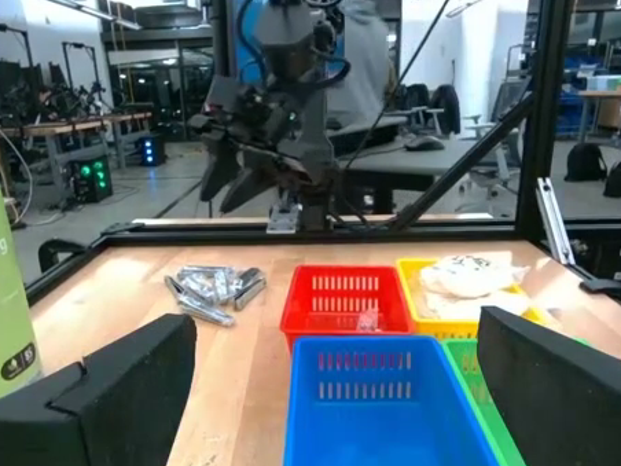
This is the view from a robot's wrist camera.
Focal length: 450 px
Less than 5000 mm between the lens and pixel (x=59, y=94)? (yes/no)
yes
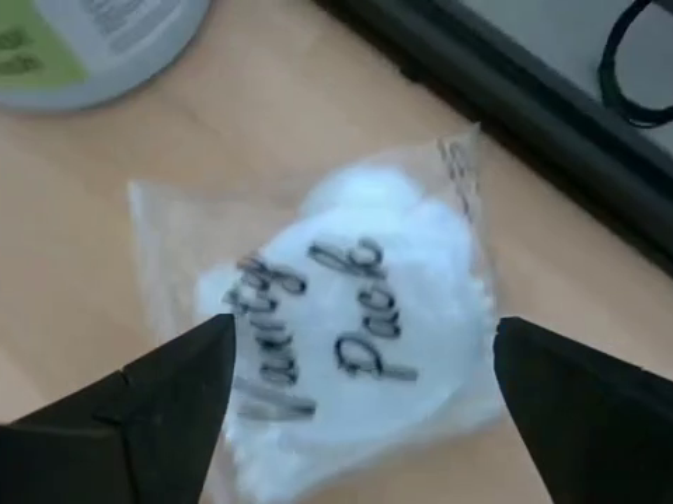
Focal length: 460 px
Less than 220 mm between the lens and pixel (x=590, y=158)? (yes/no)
yes
